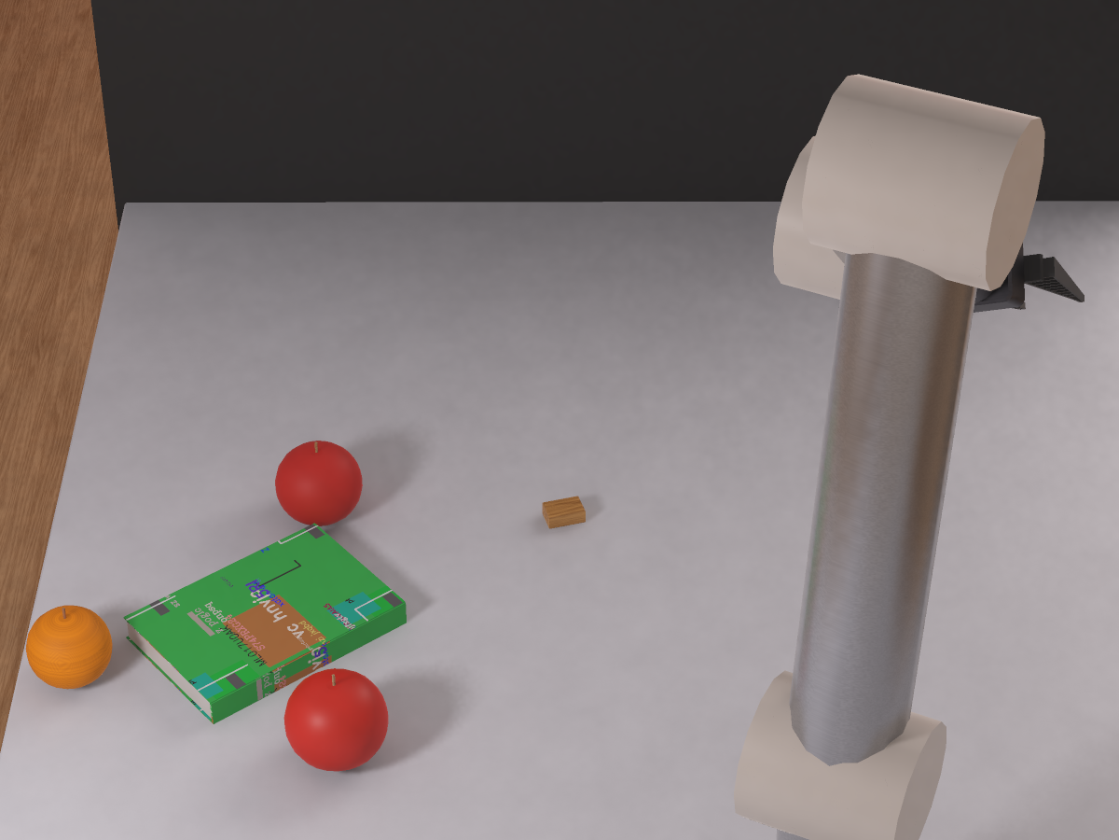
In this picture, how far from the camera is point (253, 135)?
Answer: Roughly 2.74 m.
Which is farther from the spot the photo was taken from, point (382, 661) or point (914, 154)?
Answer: Looks like point (382, 661).
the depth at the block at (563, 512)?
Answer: Somewhere near 2.36 m.
